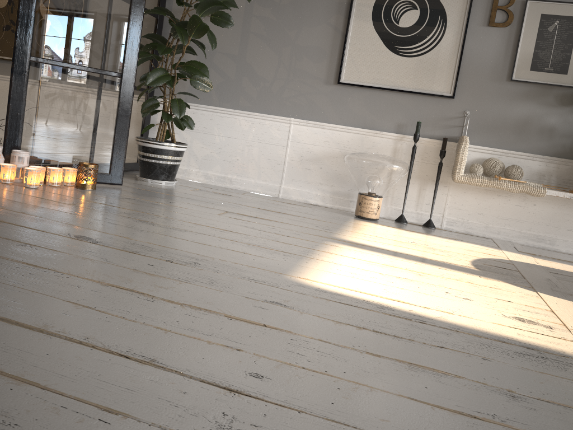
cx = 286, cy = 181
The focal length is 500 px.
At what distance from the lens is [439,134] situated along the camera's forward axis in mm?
3410

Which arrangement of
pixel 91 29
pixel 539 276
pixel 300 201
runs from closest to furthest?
1. pixel 539 276
2. pixel 91 29
3. pixel 300 201

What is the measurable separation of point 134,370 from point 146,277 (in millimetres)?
526

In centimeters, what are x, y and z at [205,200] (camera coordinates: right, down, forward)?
(-49, 12, 300)

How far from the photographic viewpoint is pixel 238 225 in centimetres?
241

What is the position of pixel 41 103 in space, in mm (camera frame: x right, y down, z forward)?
(-1354, -426, 2731)

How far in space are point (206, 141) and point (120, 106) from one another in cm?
103

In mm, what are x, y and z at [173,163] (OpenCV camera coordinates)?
(-777, -123, 3394)

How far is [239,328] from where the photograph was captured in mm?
1168

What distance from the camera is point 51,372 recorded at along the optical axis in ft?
2.81

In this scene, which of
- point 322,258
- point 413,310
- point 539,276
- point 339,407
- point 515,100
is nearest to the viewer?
point 339,407

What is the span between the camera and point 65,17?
8.93 feet

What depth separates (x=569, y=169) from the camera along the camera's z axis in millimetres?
3208

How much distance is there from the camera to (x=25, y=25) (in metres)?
2.63

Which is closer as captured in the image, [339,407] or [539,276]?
[339,407]

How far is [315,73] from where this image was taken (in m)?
3.62

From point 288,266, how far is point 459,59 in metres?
2.23

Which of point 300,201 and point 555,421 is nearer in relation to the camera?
point 555,421

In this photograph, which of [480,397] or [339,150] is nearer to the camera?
[480,397]

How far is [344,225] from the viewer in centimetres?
287

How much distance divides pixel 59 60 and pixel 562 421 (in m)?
2.77

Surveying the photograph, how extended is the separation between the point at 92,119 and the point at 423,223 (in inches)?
88.7

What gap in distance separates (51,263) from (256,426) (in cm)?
89
